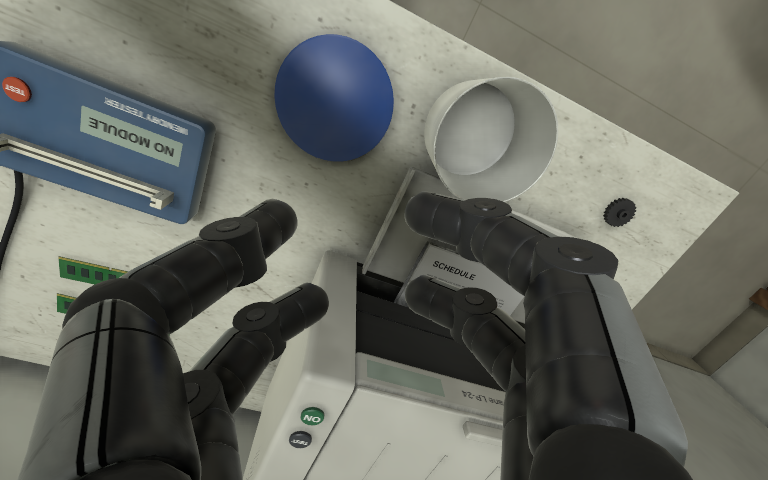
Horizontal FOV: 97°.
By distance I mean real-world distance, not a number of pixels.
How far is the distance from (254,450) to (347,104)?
389 mm

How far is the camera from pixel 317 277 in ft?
1.27

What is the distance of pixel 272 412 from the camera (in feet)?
1.13

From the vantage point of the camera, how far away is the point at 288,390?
287mm

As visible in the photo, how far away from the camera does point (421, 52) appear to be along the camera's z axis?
1.078ft

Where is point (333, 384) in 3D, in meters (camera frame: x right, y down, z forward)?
(-0.037, 0.106, 0.251)

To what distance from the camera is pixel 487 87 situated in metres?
0.34

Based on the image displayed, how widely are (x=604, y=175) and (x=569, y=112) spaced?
0.302 feet

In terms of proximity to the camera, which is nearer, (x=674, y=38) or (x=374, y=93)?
(x=374, y=93)

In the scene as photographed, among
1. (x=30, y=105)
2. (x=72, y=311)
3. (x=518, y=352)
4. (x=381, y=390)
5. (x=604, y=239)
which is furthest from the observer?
(x=604, y=239)

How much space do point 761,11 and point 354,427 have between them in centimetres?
158.6

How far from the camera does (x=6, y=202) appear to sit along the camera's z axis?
1.208 ft

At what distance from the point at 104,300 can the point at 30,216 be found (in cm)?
45.7

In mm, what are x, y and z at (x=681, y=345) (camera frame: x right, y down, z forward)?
(1423, 505, 1633)

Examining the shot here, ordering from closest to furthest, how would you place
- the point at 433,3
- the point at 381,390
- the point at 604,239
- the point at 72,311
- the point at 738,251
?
the point at 72,311
the point at 381,390
the point at 604,239
the point at 433,3
the point at 738,251

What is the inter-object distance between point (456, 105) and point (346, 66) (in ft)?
0.38

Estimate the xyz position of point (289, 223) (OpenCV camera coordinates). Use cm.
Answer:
(-3.3, -0.6, 11.8)

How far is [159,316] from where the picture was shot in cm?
7.5

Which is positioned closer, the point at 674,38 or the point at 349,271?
the point at 349,271

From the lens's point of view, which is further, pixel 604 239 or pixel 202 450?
pixel 604 239

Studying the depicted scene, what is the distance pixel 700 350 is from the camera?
1658mm

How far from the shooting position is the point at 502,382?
0.10 metres

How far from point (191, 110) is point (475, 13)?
3.035ft
